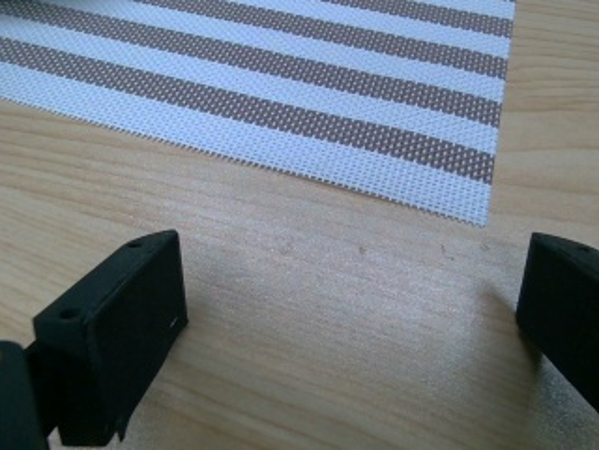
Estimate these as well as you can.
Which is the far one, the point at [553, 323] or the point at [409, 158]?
The point at [409, 158] is the farther one.

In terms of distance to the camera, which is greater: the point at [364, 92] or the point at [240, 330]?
It's the point at [364, 92].

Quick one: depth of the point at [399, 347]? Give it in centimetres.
About 9.7 centimeters from the camera.

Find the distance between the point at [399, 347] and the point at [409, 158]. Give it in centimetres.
Roughly 5.7 centimeters in a straight line.

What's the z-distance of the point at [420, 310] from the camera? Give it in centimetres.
Looks like 10.2 centimeters.

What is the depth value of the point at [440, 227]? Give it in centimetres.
11.2 centimeters, roughly.

